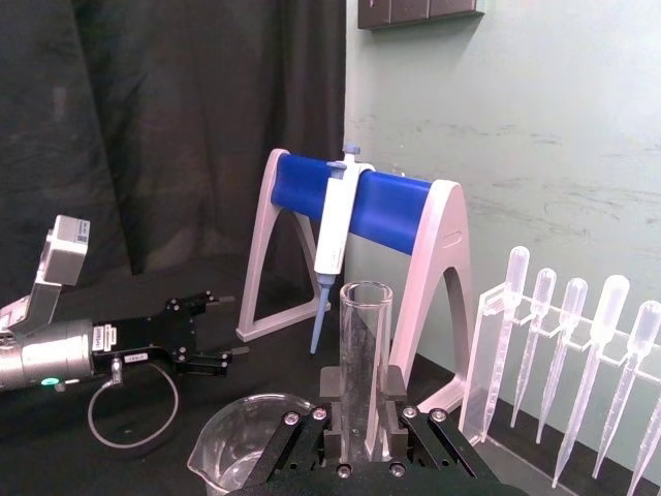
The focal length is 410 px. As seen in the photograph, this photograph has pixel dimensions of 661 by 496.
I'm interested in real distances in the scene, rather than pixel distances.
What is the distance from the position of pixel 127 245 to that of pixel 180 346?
0.459 m

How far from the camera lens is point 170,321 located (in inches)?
17.13

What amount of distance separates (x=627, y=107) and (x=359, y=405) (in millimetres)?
642

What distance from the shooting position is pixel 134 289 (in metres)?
0.757

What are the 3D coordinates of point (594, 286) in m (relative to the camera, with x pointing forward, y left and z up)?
(0.656, -0.431, -0.062)

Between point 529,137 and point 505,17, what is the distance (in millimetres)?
198

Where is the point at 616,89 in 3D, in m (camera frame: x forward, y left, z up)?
(0.571, -0.406, 0.226)

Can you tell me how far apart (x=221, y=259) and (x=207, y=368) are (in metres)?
0.488

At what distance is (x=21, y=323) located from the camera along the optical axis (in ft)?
1.108

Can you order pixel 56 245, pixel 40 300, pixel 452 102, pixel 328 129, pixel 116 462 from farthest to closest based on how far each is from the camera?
pixel 328 129, pixel 452 102, pixel 116 462, pixel 40 300, pixel 56 245

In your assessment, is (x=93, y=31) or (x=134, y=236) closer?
(x=93, y=31)

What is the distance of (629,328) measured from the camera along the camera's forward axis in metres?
0.638

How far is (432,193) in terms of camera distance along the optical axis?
14.10 inches

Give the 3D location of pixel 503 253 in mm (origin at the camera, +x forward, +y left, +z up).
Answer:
(761, -326, -9)

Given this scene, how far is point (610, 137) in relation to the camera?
589mm

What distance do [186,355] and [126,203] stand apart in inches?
18.56

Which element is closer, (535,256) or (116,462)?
(116,462)

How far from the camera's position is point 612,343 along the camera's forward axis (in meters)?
0.289

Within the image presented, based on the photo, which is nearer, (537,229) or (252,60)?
(537,229)

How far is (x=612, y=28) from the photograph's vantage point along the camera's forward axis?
1.829 feet

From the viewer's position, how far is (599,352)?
0.290 metres

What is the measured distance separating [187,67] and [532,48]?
600mm

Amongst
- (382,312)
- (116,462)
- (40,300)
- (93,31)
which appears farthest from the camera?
(93,31)
